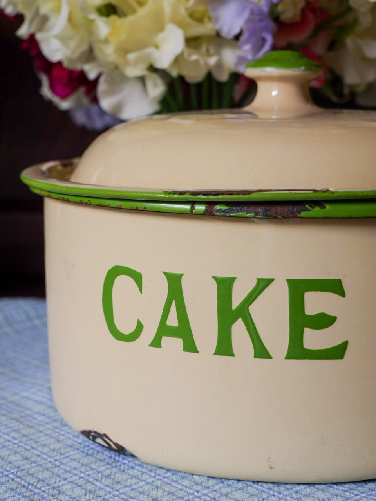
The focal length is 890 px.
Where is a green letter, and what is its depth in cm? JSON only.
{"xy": [311, 319], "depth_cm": 52.0}
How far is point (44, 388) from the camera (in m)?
0.71
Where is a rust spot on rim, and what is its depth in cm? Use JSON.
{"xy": [243, 192], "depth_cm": 50.1}
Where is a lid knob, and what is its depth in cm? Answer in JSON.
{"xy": [282, 84], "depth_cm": 60.8}
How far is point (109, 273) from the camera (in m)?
0.56
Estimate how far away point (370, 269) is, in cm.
51.8
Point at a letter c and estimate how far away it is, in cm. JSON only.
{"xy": [109, 305], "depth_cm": 56.2}
